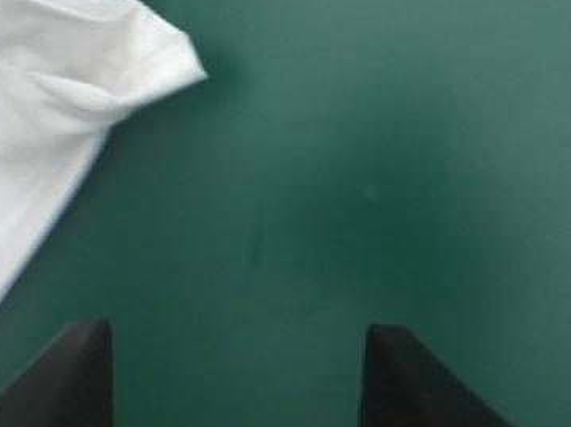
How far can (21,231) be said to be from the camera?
0.807 feet

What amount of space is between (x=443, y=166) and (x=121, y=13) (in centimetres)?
10.1

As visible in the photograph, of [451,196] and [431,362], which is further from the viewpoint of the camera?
[451,196]

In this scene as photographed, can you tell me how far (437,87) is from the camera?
227mm

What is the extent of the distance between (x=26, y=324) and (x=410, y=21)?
0.153m

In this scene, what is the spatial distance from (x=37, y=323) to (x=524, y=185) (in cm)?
15.5

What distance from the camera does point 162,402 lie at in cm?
24.7

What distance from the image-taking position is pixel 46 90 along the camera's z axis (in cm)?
20.1

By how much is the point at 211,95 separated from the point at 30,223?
71 millimetres

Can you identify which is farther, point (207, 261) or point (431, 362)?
point (207, 261)

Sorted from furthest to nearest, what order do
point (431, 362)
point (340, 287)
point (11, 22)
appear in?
point (340, 287) > point (11, 22) > point (431, 362)

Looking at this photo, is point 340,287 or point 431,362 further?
point 340,287

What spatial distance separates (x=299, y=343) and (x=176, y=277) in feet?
0.141

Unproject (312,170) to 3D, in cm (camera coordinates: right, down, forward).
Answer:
(0.8, -1.3, 23.4)

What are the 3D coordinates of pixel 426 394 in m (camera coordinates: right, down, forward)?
(0.017, 0.022, 0.098)

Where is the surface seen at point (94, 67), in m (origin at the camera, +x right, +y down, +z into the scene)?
(-0.050, -0.038, 0.200)

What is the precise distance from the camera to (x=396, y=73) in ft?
0.747

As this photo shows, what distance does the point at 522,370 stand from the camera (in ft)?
0.762

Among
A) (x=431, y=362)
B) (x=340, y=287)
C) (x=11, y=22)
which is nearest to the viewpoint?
(x=431, y=362)

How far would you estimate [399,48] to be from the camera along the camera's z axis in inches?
8.93

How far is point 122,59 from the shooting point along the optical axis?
200 mm

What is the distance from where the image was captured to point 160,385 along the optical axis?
24.7 centimetres

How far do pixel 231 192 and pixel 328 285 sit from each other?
1.59 inches
